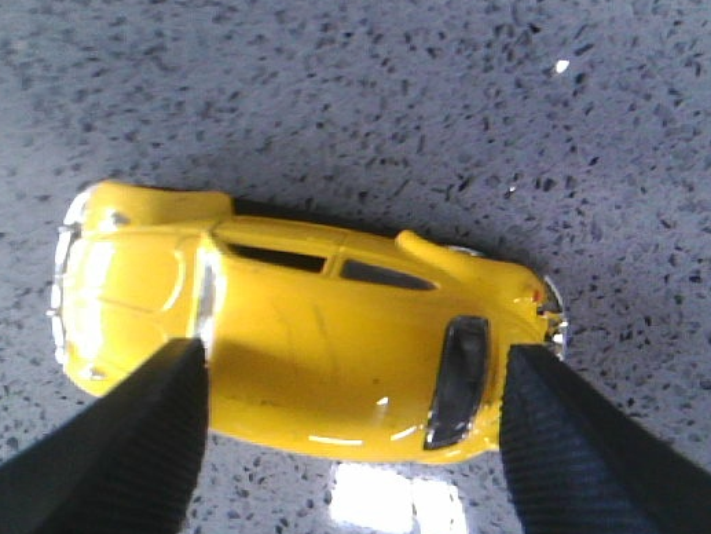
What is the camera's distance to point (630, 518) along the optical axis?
71mm

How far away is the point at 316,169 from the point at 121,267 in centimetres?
4.8

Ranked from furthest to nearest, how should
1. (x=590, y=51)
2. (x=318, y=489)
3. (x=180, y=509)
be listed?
1. (x=318, y=489)
2. (x=590, y=51)
3. (x=180, y=509)

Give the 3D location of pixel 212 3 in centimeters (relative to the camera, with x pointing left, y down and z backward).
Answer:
(3.2, -5.8, -14.7)

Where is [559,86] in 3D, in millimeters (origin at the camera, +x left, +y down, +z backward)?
(-44, -39, -146)

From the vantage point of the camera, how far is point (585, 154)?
0.148 meters

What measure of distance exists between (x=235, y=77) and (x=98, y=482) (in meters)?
0.101

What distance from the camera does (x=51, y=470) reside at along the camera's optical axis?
75 millimetres

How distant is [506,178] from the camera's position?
0.493 ft

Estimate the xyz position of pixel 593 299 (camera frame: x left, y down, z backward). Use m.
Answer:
(-0.054, 0.007, -0.154)

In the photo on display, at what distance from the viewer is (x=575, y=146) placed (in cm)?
14.8

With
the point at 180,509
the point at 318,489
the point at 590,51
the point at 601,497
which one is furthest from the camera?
the point at 318,489

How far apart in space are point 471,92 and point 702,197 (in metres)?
0.055

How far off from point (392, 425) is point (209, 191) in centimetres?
6.1

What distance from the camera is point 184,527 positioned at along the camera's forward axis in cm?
17.0

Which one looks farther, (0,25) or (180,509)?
(0,25)

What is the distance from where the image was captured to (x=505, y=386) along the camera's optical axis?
11.6cm

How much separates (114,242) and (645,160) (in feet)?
0.369

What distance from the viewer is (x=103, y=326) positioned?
0.130 metres

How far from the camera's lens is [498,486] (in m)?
0.163

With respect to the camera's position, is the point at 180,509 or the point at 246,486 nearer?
the point at 180,509

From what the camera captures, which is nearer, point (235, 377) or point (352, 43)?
point (235, 377)

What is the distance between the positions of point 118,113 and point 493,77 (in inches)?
3.32
